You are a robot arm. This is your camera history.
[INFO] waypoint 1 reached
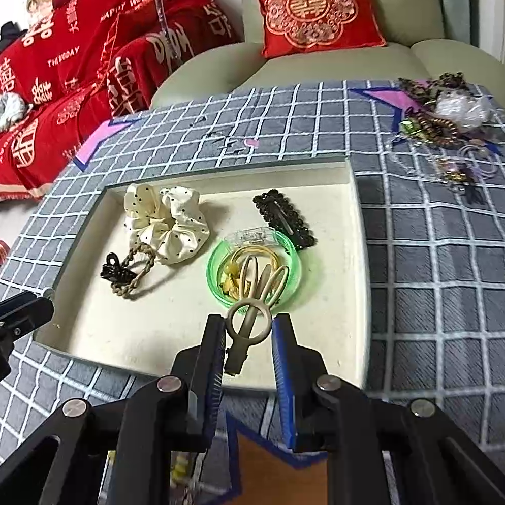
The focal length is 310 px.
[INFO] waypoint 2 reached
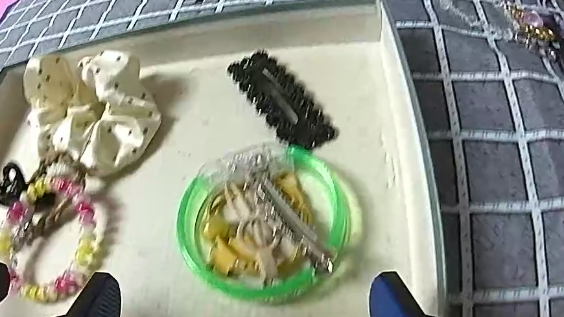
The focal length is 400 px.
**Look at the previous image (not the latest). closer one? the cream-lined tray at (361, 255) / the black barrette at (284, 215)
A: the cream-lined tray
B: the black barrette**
A

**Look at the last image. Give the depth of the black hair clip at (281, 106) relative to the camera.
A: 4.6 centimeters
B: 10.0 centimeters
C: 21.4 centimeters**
C

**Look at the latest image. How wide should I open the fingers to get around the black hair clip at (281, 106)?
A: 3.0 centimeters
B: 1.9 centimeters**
A

